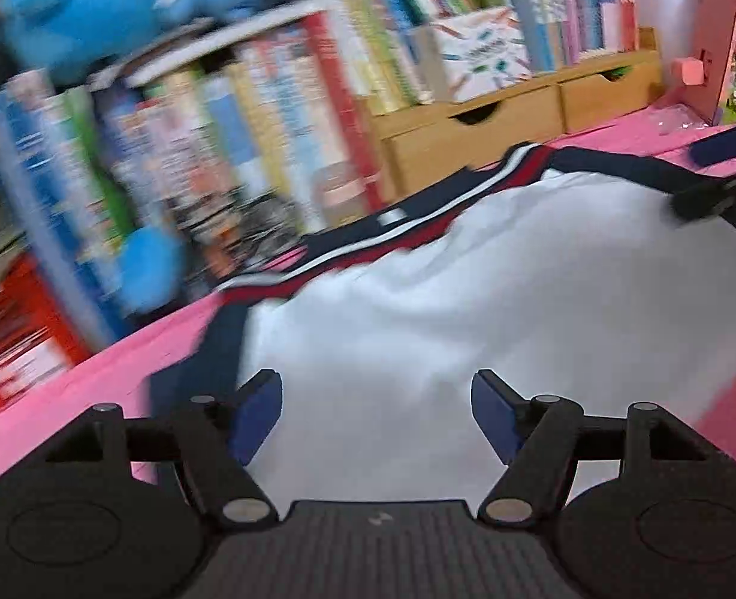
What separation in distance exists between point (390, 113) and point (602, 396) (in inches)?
15.68

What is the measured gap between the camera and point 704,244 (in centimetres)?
23.9

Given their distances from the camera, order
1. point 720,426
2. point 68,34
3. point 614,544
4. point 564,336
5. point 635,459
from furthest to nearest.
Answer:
1. point 68,34
2. point 564,336
3. point 720,426
4. point 635,459
5. point 614,544

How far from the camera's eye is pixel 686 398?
0.587ft

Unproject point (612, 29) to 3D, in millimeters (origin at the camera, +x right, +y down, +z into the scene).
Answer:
(356, -389, 498)

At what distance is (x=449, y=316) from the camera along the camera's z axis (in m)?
0.26

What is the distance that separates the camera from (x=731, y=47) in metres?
0.34

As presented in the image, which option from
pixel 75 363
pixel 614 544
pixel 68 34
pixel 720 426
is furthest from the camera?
pixel 75 363

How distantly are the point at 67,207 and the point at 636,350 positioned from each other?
0.45 metres

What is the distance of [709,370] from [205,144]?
1.463 ft

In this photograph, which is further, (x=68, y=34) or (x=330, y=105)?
(x=330, y=105)

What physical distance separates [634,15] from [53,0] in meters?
0.74

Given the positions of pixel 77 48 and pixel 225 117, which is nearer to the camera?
pixel 77 48

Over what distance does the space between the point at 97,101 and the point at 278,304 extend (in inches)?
10.42

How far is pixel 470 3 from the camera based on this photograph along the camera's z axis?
456mm

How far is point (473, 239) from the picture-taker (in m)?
0.30

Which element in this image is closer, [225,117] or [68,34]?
[68,34]

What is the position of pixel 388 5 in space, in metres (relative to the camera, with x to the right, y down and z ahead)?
(0.021, -0.328, 0.428)

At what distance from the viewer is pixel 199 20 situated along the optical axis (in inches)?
13.66

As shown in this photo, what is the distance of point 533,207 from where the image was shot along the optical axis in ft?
0.99

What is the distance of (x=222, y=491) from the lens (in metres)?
0.07

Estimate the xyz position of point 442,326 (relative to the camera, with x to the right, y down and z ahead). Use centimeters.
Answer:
(4.2, 1.6, 25.3)

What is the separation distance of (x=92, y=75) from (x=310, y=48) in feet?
0.71
